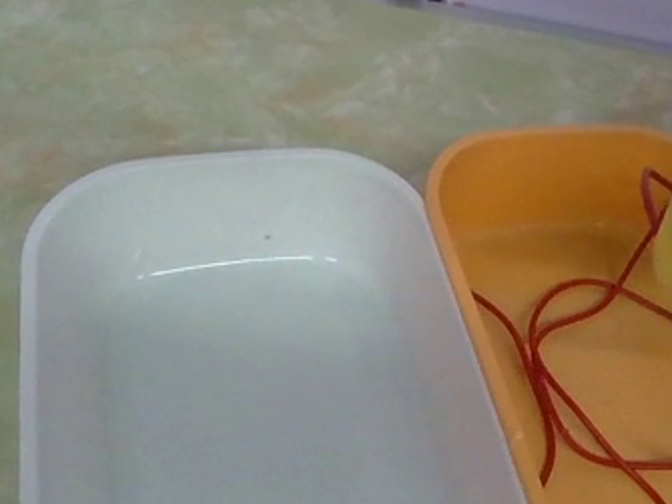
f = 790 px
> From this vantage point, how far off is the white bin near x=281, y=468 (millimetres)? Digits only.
327
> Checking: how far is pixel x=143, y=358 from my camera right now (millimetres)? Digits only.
352
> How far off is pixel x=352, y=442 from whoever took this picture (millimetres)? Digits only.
336
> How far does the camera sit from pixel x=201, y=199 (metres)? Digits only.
0.358
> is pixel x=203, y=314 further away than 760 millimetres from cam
No
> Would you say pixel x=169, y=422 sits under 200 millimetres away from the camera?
No
